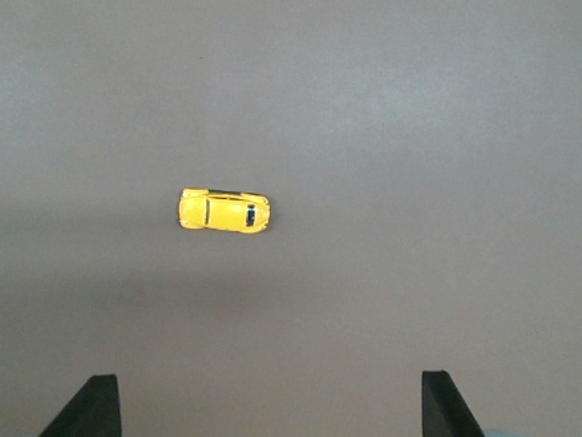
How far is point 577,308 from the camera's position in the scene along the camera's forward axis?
0.622 m

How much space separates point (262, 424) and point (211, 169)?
1.071 feet

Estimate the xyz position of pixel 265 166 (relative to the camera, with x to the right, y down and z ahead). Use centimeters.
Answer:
(-3.0, -6.2, 61.0)

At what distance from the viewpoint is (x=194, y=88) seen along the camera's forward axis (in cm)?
59.9

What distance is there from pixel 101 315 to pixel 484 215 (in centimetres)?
48.2

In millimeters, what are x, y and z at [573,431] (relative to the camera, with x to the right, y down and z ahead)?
(355, 267, 644)

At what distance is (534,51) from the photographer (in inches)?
22.76

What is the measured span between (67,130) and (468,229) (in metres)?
0.493

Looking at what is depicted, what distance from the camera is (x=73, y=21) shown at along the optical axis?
59.4cm

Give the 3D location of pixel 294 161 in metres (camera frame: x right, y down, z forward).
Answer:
(0.004, -0.068, 0.608)

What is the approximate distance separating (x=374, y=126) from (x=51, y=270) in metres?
0.428

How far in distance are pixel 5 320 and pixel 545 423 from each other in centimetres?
68.4

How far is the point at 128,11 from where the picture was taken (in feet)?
1.934

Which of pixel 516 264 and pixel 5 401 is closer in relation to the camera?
pixel 516 264

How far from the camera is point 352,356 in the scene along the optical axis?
25.26 inches

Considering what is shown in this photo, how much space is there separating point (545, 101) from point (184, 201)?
1.437 ft

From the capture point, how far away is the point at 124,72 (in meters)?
0.600

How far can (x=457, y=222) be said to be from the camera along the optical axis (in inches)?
24.09

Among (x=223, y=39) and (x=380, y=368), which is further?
(x=380, y=368)

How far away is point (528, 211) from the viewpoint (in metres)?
0.607
